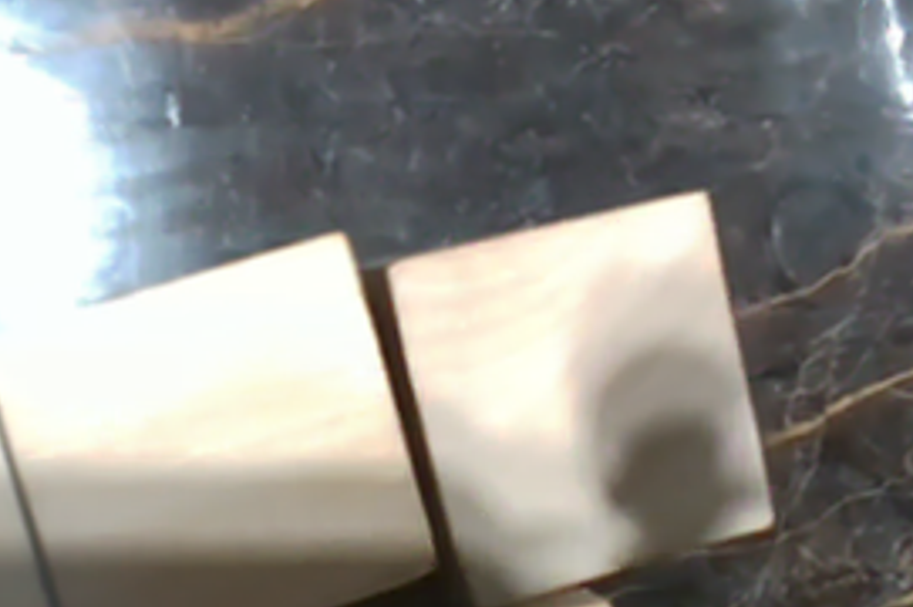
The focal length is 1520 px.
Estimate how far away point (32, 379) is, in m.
0.192
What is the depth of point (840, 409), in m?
0.271
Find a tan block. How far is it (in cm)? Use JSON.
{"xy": [200, 419], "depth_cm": 19.7}
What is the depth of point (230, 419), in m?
0.198
